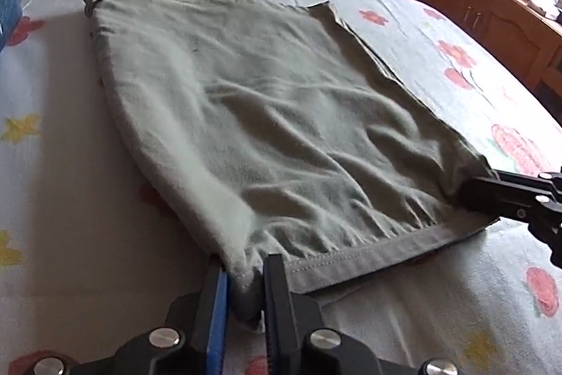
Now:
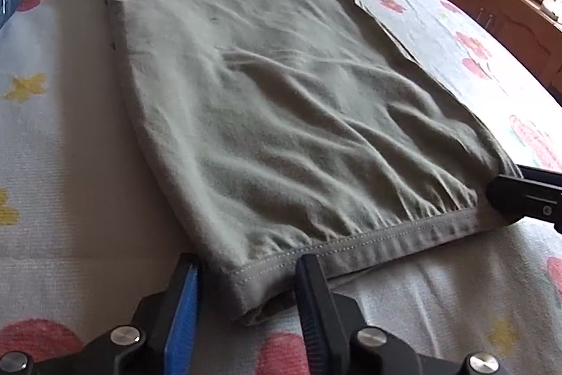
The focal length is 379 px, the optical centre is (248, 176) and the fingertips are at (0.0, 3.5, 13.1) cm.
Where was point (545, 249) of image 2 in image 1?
[524, 260]
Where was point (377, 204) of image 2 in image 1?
[353, 225]
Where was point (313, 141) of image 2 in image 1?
[291, 172]
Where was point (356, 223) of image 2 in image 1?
[333, 242]
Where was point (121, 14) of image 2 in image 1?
[107, 49]
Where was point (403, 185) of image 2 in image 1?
[379, 208]
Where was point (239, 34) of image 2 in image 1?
[221, 64]
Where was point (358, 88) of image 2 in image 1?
[337, 112]
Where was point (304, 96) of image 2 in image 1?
[284, 127]
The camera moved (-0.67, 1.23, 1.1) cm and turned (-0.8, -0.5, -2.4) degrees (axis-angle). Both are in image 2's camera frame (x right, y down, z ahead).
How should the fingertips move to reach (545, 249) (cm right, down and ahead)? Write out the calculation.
In image 1: (524, 260)
Lens distortion: too large to triangulate
Depth by eye ≈ 16.4 cm
Right of the camera ≈ 16.9 cm
Down from the camera ≈ 4.2 cm
Offset = (right, down, depth) − fingertips = (16.9, 4.2, 16.4) − (0.0, 3.5, 13.1) = (16.9, 0.7, 3.3) cm
Between the fingers? no
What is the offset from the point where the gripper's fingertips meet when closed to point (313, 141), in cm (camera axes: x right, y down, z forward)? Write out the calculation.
In image 1: (291, 172)
Lens distortion: small
Corrected for the turn = (291, 172) rotated by (0.8, 0.5, 2.4) degrees = (295, 169)
Disparity in y = 169 − 141 = 28 px
Pixels from centre = 169 − 176 = -7 px
Depth = (focal length × move down − pixels from centre × move ahead) / disparity = (379 × 1.23 − (-7) × 1.1) / 28 = (466.17 − (-7.7)) / 28 = 473.87 / 28 = 16.9 cm
Right of the camera = (x − centre x) × depth / focal length = (313 − 248) × 16.9 / 379 = 2.9 cm
Down from the camera = (y − centre y) × depth / focal length = (141 − 176) × 16.9 / 379 = -1.6 cm
Offset = (right, down, depth) − fingertips = (2.9, -1.6, 16.9) − (0.0, 3.5, 13.1) = (2.9, -5.1, 3.8) cm
Between the fingers? no
